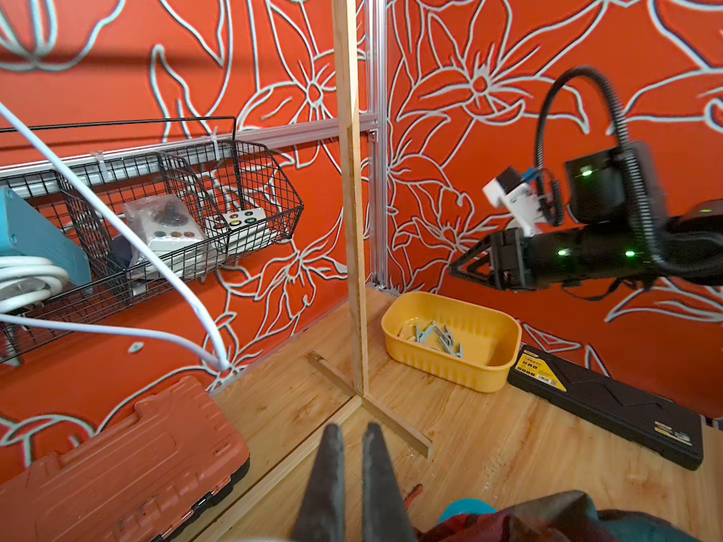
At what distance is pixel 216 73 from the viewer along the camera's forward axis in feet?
1.588

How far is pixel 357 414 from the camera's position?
1.843 feet

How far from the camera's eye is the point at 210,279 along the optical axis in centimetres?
58.0

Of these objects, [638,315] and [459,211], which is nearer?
[638,315]

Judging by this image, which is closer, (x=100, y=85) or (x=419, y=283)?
(x=100, y=85)

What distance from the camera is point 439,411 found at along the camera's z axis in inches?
22.26

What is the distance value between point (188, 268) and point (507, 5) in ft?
2.100

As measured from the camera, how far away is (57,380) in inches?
17.64

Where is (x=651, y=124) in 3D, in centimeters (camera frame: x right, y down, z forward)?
(43.7, -20.7, 49.8)

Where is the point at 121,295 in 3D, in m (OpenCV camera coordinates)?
(-0.257, 0.023, 0.358)

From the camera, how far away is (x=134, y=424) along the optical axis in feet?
1.624

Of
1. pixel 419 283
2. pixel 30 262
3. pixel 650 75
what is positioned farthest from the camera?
pixel 419 283

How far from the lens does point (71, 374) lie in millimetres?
457

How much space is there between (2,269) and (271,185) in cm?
41.8

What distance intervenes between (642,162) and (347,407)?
480 millimetres

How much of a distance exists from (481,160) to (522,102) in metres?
0.123

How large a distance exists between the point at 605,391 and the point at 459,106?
0.542 metres

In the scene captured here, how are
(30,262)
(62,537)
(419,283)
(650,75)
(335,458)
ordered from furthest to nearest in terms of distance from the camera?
1. (419,283)
2. (650,75)
3. (62,537)
4. (30,262)
5. (335,458)

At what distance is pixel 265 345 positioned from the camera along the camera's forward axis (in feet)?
2.355

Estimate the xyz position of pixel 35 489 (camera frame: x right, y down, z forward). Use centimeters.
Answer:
(-39.3, 24.5, 41.6)

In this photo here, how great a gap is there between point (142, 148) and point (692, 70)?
748 millimetres

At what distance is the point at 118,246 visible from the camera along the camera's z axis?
0.389 meters

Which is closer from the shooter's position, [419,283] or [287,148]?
[287,148]
